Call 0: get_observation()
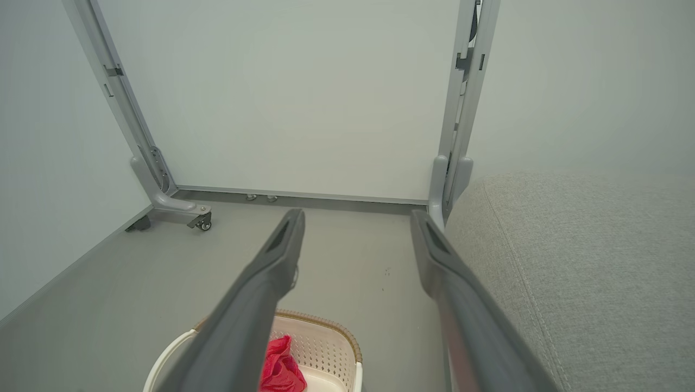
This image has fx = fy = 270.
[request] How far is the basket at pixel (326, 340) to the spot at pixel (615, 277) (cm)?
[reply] roughly 40.6 centimeters
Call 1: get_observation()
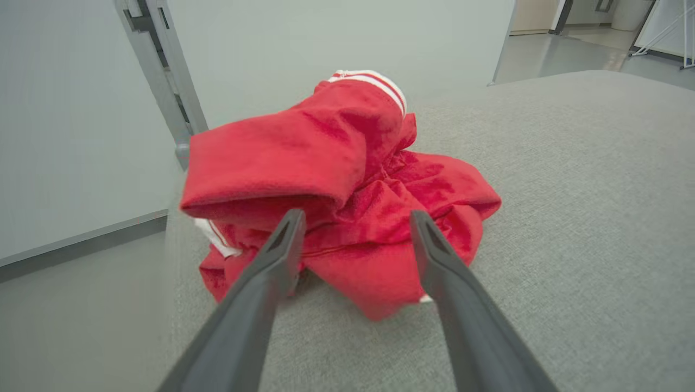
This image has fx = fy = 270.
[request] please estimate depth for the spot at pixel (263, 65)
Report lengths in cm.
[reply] roughly 60.2 centimeters
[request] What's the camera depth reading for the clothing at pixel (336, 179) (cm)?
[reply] roughly 14.0 centimeters
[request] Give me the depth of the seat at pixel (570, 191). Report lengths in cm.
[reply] roughly 26.1 centimeters
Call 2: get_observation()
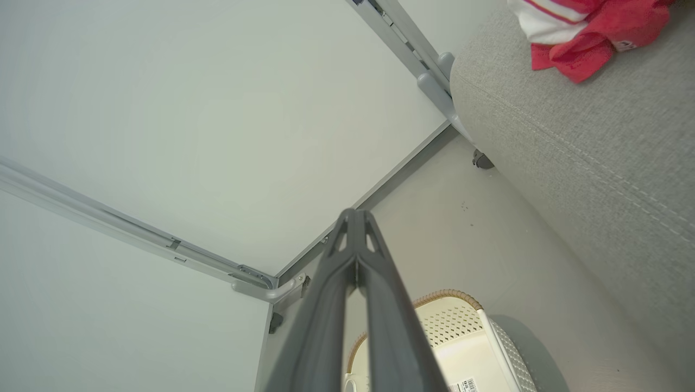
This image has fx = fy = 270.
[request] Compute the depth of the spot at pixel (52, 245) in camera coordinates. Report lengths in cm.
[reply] roughly 69.7 centimeters
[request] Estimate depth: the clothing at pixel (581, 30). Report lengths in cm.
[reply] roughly 19.2 centimeters
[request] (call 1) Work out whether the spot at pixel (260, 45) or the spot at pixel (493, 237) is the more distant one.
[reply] the spot at pixel (260, 45)
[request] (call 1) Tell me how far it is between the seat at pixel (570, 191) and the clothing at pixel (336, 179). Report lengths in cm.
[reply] roughly 25.9 centimeters
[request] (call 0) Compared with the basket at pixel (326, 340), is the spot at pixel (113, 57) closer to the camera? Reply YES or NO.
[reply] NO
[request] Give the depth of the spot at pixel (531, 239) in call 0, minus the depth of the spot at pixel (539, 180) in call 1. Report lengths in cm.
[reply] 5.7 centimeters
